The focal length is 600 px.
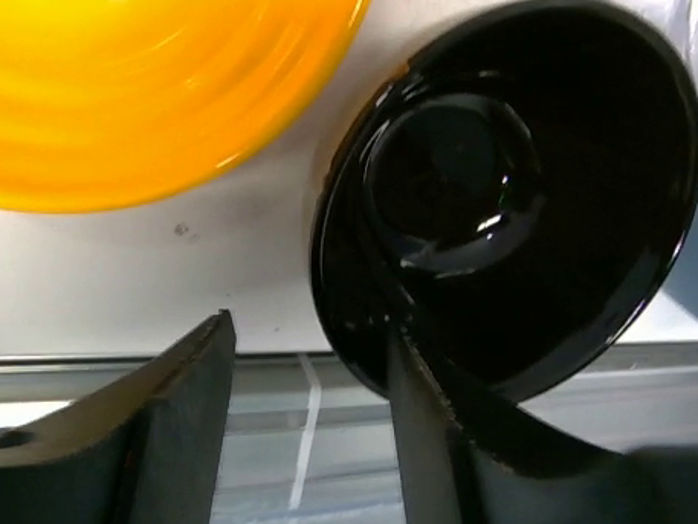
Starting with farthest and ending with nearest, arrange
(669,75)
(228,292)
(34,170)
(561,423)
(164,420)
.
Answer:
(561,423), (228,292), (669,75), (34,170), (164,420)

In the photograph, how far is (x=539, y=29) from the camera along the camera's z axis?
13.7 centimetres

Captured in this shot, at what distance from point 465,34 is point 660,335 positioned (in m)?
0.223

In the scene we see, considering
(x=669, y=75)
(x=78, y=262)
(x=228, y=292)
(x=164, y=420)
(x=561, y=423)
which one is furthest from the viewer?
(x=561, y=423)

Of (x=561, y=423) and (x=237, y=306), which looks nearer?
(x=237, y=306)

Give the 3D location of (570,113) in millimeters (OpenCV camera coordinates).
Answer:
(63, -42, 171)

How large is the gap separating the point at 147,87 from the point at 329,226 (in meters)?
0.054

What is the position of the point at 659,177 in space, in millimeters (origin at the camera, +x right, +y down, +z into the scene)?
(85, -23, 166)

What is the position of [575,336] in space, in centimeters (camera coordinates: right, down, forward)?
(6.7, 2.2, 18.0)

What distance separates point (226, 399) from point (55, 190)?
0.203ft

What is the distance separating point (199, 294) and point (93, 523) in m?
0.131

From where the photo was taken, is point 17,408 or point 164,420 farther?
point 17,408

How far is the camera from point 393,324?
0.581ft

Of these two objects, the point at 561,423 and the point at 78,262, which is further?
the point at 561,423

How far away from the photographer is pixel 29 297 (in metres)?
0.175

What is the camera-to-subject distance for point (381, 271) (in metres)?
0.186

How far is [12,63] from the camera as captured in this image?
0.419 feet

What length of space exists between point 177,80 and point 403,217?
82 mm

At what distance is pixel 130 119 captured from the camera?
5.28 inches

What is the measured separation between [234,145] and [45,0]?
54 millimetres

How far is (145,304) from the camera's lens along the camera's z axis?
189 millimetres

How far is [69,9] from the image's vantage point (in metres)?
0.132

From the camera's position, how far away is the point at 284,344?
214 mm
